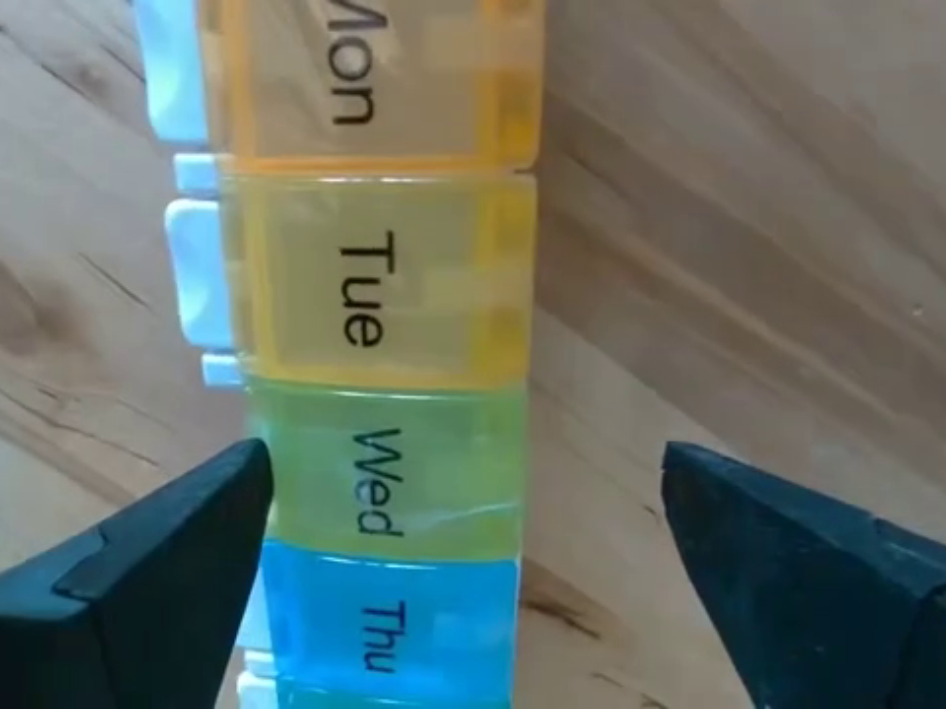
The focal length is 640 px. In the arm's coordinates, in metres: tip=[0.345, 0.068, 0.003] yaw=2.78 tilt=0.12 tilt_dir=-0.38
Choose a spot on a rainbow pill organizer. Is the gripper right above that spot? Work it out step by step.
Rainbow pill organizer: pixel (345, 109)
Where the gripper would land: (475, 464)
Gap right in the picture ≈ -0.019 m
Gap up in the picture ≈ 0.056 m
Picture right, in the arm's axes = (cos(yaw), sin(yaw)) = (cos(2.78), sin(2.78)) = (-0.935, 0.354)
Picture up, in the arm's axes = (-sin(yaw), cos(yaw)) = (-0.354, -0.935)
Move = gap right * picture right + gap up * picture up = -0.019 * (-0.935, 0.354) + 0.056 * (-0.354, -0.935) = (-0.002, -0.059) m
Goal = tip + move = (0.345, 0.068) + (-0.002, -0.059) = (0.343, 0.009) m
Length of the move = sqrt((-0.002)^2 + (-0.059)^2) = 0.059 m
Lined up (within 0.02 m)? 0.059 >= 0.02, so no
